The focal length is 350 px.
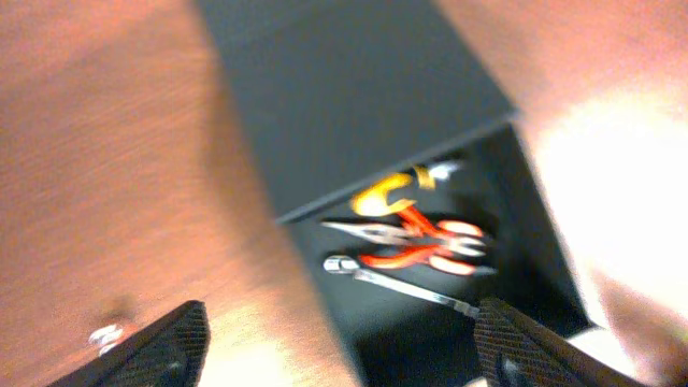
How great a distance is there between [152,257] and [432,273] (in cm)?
27.6

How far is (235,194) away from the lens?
0.338 meters

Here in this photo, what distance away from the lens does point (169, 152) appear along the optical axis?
33.3cm

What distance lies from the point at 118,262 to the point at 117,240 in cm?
2.2

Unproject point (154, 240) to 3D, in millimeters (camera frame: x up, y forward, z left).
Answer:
(-45, 337, 186)

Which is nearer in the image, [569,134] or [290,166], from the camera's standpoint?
[290,166]

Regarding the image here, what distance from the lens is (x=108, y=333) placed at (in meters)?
0.334

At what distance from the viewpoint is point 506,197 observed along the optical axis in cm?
33.9

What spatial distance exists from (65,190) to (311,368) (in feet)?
0.971

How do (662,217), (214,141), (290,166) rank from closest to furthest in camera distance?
(290,166) → (214,141) → (662,217)

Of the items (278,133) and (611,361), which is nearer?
(278,133)

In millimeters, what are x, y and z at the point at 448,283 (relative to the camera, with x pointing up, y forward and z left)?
(-89, 350, -104)

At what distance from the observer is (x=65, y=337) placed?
340 mm

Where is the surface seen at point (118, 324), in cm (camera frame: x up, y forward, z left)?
(-12.8, 34.1, 22.3)

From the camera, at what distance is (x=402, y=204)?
0.338 meters

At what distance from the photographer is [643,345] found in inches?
14.39

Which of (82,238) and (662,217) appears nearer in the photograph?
(82,238)

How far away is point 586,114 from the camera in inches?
13.64

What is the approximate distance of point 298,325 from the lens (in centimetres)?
34.8

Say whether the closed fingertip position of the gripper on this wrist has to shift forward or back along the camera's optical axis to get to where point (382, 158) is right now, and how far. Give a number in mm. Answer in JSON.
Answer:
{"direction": "forward", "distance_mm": 169}

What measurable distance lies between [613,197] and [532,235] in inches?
4.40

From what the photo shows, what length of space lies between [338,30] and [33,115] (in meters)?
0.298

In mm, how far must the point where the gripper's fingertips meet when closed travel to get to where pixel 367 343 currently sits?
281

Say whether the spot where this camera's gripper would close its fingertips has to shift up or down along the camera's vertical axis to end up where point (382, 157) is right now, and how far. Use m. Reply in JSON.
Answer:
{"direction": "up", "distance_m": 0.061}

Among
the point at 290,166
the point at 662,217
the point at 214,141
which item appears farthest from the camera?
the point at 662,217

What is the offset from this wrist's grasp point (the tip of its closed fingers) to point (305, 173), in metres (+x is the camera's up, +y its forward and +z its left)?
(0.050, 0.173, 0.029)

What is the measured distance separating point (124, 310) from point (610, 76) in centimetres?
53.5
